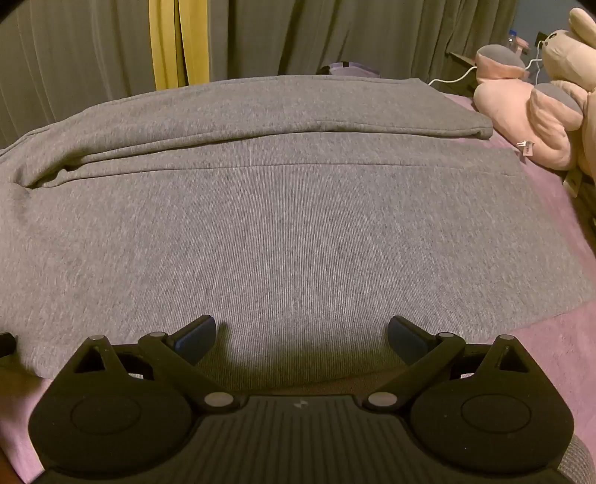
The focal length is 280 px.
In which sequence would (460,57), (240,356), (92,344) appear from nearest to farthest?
(92,344), (240,356), (460,57)

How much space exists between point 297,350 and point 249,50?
108.9 cm

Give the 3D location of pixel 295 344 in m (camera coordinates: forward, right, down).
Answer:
(0.140, -0.003, 0.047)

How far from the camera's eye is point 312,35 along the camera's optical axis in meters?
0.83

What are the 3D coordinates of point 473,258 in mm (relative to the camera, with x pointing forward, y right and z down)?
(177, 127, 3)

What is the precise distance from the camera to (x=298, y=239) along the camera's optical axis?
0.18 meters

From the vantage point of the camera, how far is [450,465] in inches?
1.43

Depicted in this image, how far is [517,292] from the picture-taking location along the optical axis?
163 mm

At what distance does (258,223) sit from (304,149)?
0.310 feet

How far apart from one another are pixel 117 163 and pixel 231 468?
28.6 cm

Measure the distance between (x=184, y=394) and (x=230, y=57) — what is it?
1132mm

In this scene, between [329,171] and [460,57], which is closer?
[329,171]

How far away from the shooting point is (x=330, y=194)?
0.20 m

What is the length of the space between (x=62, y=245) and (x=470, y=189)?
1.181 feet

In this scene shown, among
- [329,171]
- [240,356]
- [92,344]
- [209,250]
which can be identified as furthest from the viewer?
[329,171]

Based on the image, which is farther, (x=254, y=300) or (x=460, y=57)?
(x=460, y=57)

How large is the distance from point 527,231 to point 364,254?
175mm

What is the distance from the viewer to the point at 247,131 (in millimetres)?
249

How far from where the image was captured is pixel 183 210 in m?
0.19

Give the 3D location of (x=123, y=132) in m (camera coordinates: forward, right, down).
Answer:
(0.248, -0.202, -0.139)

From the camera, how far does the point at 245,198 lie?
0.20 metres

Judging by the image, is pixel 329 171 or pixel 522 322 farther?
pixel 329 171

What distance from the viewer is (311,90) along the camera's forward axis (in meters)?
0.33
